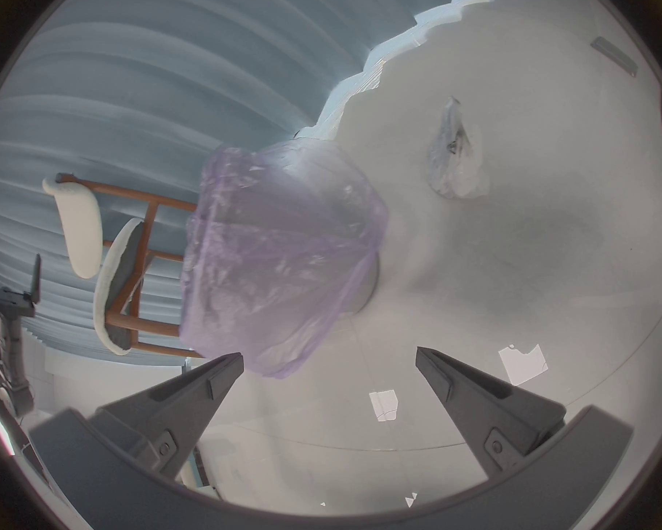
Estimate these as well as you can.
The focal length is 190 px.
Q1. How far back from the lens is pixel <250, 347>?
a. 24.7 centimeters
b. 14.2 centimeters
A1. b

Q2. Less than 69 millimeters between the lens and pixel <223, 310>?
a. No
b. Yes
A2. a

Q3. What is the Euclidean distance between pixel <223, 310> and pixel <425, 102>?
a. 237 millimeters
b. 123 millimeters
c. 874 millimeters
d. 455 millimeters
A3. d

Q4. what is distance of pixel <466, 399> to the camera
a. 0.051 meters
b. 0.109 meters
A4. a

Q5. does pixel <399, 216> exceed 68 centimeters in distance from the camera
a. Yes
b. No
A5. b

